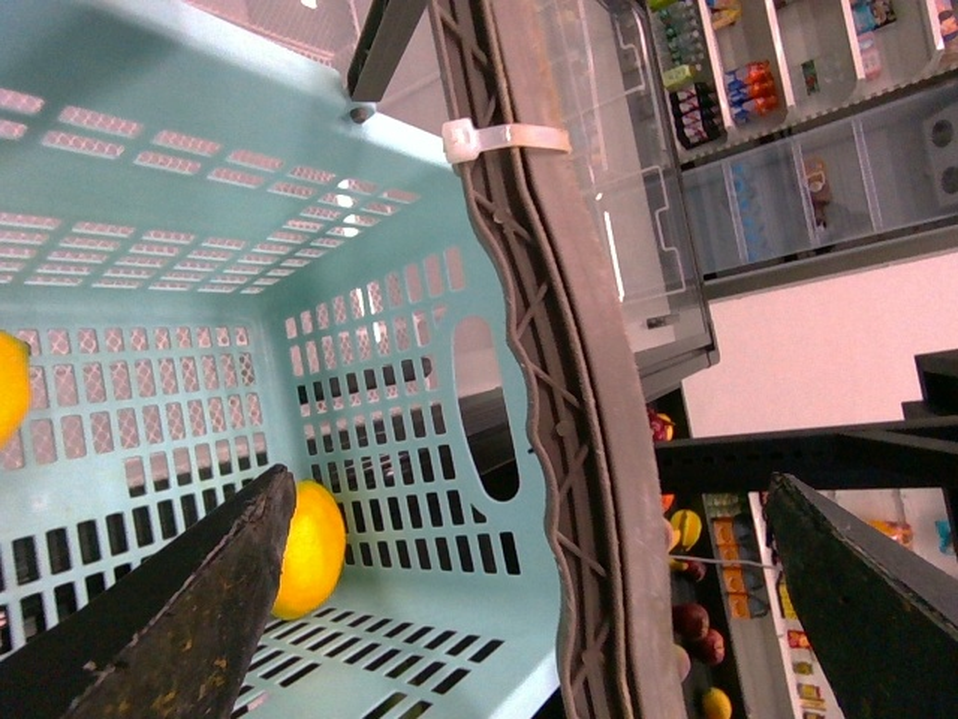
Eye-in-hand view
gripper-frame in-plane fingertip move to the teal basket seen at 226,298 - Left: 0.170 metres / down: 0.085 metres.
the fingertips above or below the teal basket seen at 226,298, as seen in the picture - Below.
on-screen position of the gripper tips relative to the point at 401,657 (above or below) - Above.
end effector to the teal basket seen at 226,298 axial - 0.276 metres.
